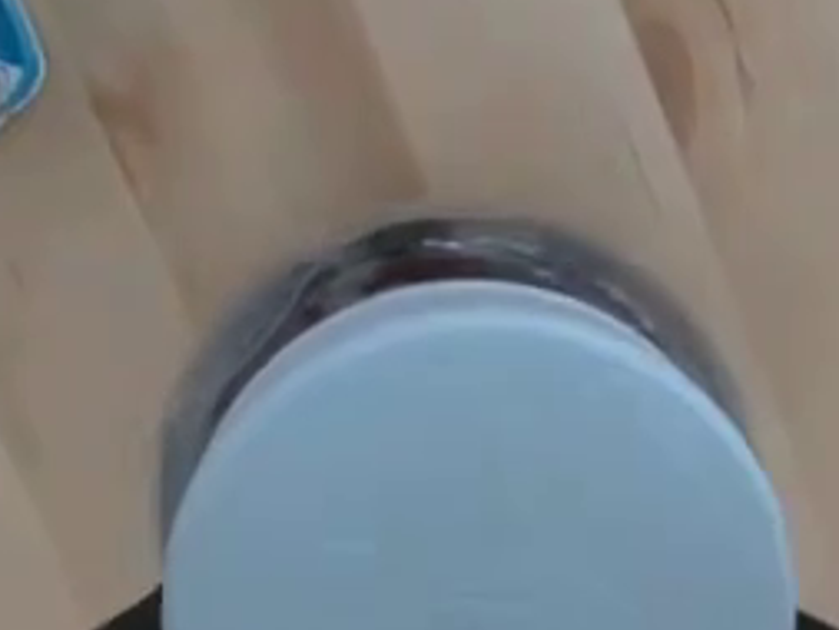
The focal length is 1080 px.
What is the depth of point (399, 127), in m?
0.190
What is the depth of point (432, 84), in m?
0.188
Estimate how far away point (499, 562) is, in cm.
8.3
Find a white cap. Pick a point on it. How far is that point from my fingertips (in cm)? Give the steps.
Where the fingertips would meet: pixel (474, 623), depth ≈ 10.9 cm
White cap: pixel (479, 581), depth ≈ 8.3 cm
Ahead = object depth - fingertip depth = 8.3 - 10.9 = -2.6 cm
Right of the fingertips ≈ -0.2 cm
Down from the fingertips ≈ -0.8 cm
Distance = sqrt(ahead^2 + right^2 + down^2) = sqrt((-2.6)^2 + (-0.2)^2 + (-0.8)^2) = 2.7 cm
